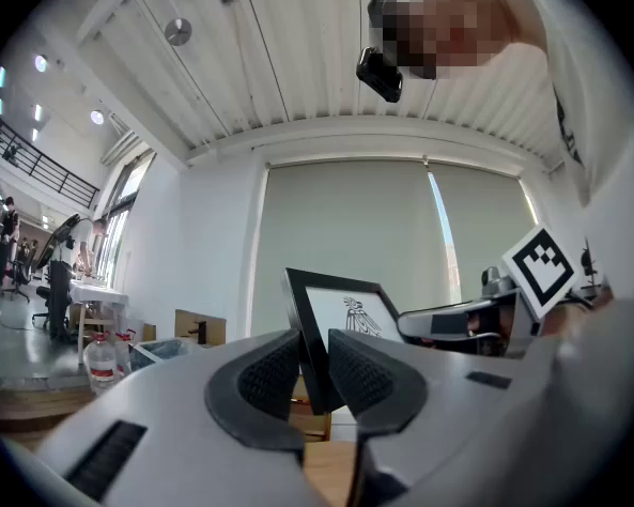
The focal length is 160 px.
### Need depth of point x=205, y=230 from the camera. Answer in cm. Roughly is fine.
I'd say 137 cm.

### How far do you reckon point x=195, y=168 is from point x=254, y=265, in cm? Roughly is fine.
Around 166 cm.

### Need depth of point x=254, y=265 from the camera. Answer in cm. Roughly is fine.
About 139 cm.

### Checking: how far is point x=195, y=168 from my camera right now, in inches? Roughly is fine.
About 66 in from the camera.

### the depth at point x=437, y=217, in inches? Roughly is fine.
Looks like 52 in.

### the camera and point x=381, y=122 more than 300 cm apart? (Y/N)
N.

